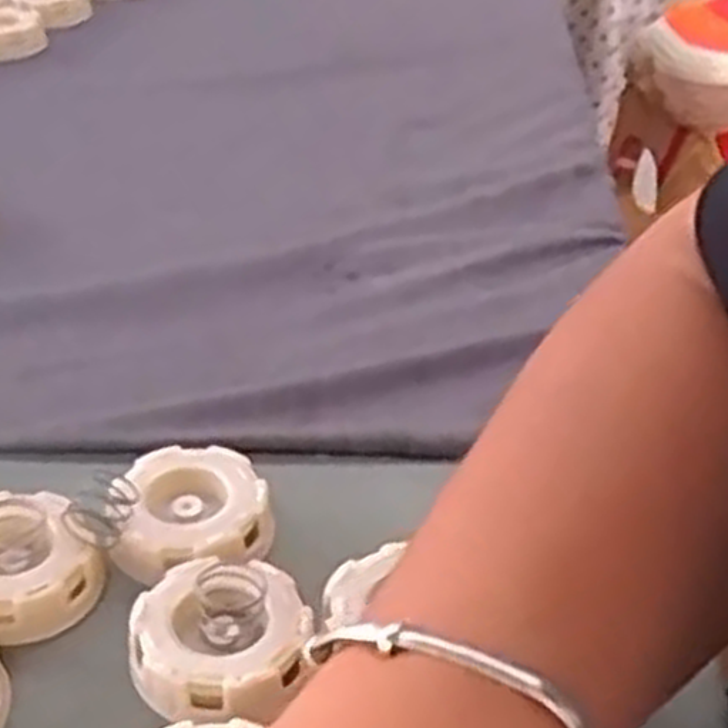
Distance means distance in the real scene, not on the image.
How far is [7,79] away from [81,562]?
526 millimetres

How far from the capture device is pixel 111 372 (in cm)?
50.8

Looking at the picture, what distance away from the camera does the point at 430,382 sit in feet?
1.658

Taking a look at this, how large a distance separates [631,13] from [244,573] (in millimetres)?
1388

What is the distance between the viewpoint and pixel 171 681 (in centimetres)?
35.1

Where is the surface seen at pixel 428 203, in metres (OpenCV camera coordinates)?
(0.032, -0.085, 0.641)

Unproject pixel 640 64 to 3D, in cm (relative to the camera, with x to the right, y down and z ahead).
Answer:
(31.0, -33.8, 143.1)

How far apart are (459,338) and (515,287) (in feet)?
0.191

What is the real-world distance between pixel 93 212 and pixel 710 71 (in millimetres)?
897

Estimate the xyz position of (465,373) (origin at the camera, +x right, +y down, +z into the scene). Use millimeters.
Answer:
(43, 6, 510)

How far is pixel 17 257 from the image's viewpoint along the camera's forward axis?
23.41 inches

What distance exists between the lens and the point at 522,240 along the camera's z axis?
1.988 ft

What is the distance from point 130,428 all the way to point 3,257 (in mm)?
177

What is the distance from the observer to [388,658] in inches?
9.58

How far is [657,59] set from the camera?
4.613ft

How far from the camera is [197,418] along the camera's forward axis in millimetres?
476

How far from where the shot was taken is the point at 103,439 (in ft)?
1.541
